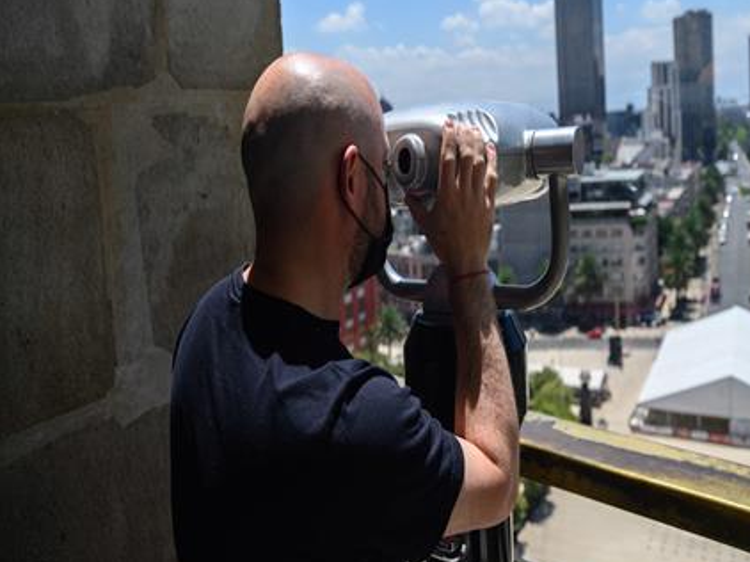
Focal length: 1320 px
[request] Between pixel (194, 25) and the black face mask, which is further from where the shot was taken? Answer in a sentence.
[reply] Out of the black face mask and pixel (194, 25), the one further from the camera is pixel (194, 25).
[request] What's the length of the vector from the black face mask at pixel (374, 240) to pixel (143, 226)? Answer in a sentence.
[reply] Measured point to point, the black face mask at pixel (374, 240) and pixel (143, 226) are 1.2 feet apart.
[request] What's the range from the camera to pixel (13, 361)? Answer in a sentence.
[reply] The depth of pixel (13, 361) is 4.6 feet.
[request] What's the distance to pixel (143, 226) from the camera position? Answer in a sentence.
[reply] Pixel (143, 226) has a depth from the camera of 5.2 feet.
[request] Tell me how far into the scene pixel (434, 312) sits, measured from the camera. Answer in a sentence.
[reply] Measured from the camera, pixel (434, 312) is 4.8 feet away.
